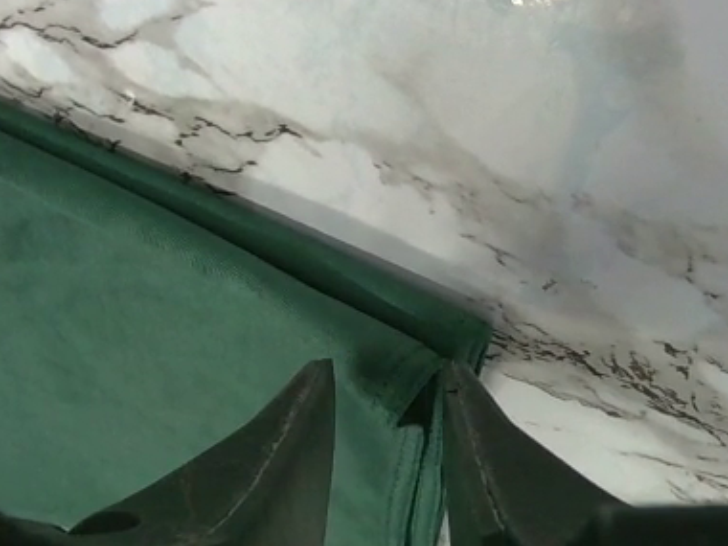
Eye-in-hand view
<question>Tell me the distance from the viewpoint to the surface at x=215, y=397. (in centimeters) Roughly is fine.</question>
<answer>24cm</answer>
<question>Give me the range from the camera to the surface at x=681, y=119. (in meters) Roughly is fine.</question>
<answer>0.12m</answer>
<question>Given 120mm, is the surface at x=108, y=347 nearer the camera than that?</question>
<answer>nope</answer>
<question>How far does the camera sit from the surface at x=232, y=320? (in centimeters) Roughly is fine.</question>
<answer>21cm</answer>
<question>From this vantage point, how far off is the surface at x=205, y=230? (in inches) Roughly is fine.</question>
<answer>8in</answer>
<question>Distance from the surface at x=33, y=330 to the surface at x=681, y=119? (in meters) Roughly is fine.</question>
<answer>0.23m</answer>
